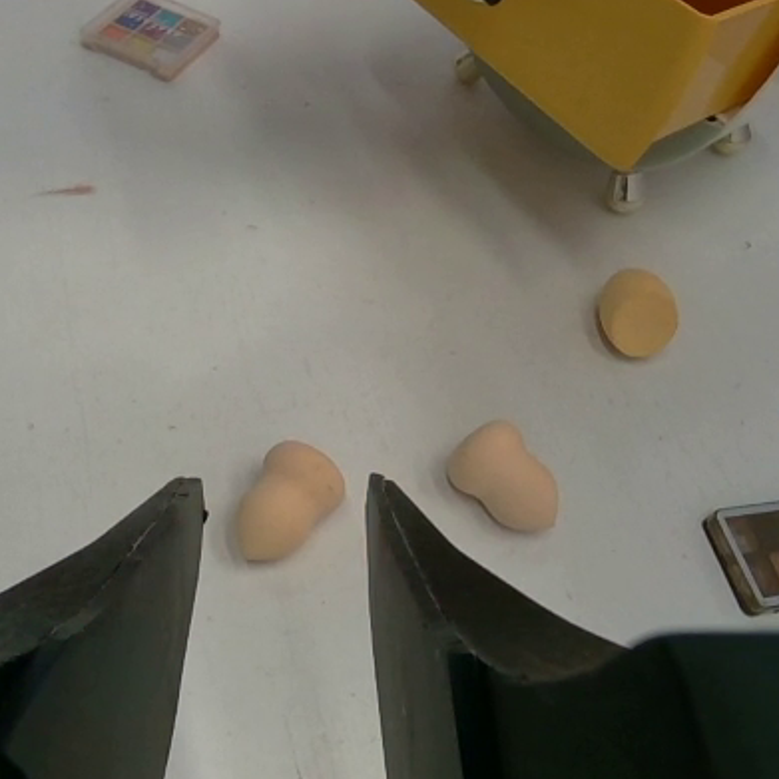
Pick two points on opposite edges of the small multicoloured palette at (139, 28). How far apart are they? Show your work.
Real span: about 7.6 cm
Opposite edges: (102, 13), (198, 53)
Span in the image = sqrt((198 - 102)^2 + (53 - 13)^2) = 104 px
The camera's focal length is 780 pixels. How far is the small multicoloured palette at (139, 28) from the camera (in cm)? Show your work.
Distance = focal length * real span / span in the image = 780 * 7.6 / 104 = 57.0 cm
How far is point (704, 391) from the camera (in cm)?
44.1
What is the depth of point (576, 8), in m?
0.34
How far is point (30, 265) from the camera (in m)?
0.42
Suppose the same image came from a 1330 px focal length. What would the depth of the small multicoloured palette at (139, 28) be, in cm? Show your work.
Distance = focal length * real span / span in the image = 1330 * 7.6 / 104 = 97.2 cm
